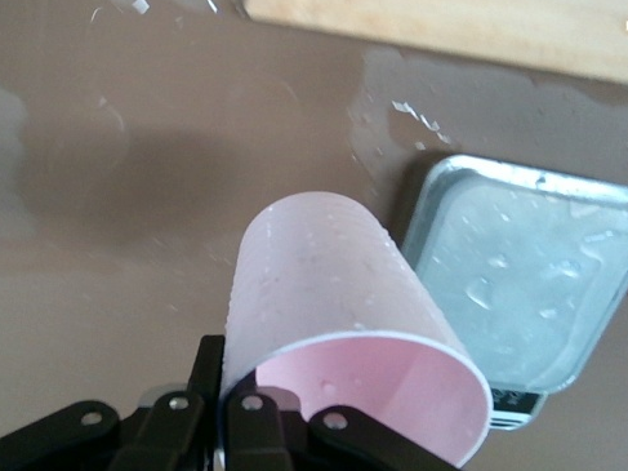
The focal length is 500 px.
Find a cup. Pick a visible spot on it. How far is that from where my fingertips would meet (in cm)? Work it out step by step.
Where the fingertips would meet: at (228, 384), depth ≈ 16.4 cm
Cup: at (334, 321), depth ≈ 11.2 cm
Ahead = object depth - fingertip depth = 11.2 - 16.4 = -5.2 cm
Right of the fingertips ≈ 2.7 cm
Down from the fingertips ≈ -3.4 cm
Straight-line distance = √(ahead² + right² + down²) = √((-5.2)² + 2.7² + (-3.4)²) = 6.8 cm
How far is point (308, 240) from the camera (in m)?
0.15
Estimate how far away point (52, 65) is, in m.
0.28
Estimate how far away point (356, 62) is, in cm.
29.0
